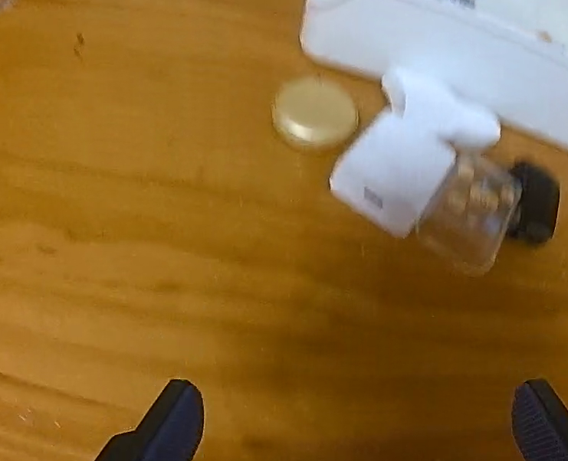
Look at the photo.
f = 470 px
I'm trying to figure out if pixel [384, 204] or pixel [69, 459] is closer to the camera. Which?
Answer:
Pixel [69, 459].
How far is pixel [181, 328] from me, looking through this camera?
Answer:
22.5 centimetres.
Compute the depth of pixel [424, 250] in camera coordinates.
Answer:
26.7 centimetres.
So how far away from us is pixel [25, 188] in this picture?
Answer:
24.9 centimetres.
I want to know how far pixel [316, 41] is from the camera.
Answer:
30.8 centimetres.
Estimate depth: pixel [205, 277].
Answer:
24.0 centimetres.
